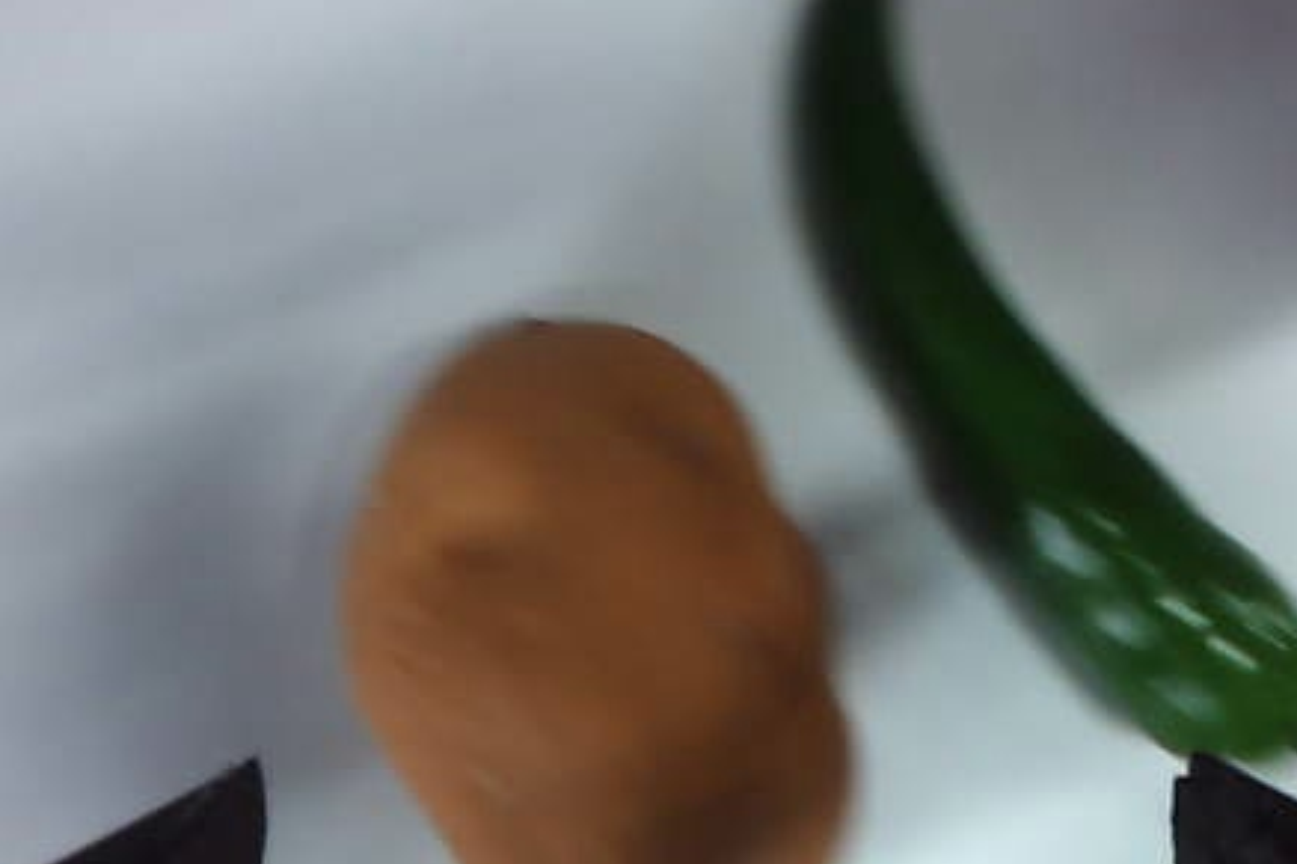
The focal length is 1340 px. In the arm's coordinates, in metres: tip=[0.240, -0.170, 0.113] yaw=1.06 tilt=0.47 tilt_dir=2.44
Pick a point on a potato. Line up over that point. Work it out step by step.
Potato: at (589, 607)
Spot straight below the gripper: (704, 785)
Gap right in the image ≈ -0.014 m
Gap up in the image ≈ 0.021 m
Image right, in the arm's axes = (cos(yaw), sin(yaw)) = (cos(1.06), sin(1.06)) = (0.489, 0.872)
Image up, in the arm's axes = (-sin(yaw), cos(yaw)) = (-0.872, 0.489)
Move = gap right * image right + gap up * image up = -0.014 * (0.489, 0.872) + 0.021 * (-0.872, 0.489) = (-0.025, -0.002) m
New position = tip + move = (0.240, -0.170) + (-0.025, -0.002) = (0.215, -0.172) m
Distance to move = sqrt((-0.025)^2 + (-0.002)^2) = 0.025 m
Lined up before moving (within 0.02 m)? 0.025 >= 0.02, so no
